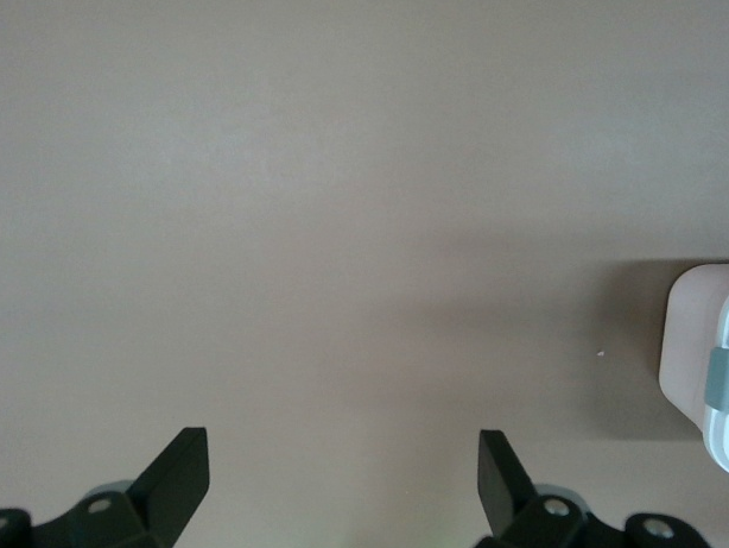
Give me the depth of the spot at pixel (31, 328). I need it in centimetres.
Answer: 64 cm.
Distance from camera to the spot at pixel (426, 178): does it exceed 46 cm? Write 1 for yes and 0 for no.
Answer: 1
How far would I have to move to get from the spot at pixel (426, 178) to the spot at pixel (490, 215) in a straight line in centimetres?
Answer: 10 cm.
How far is the spot at pixel (490, 215) from where the picture was taken in centimetres?
Answer: 59 cm.
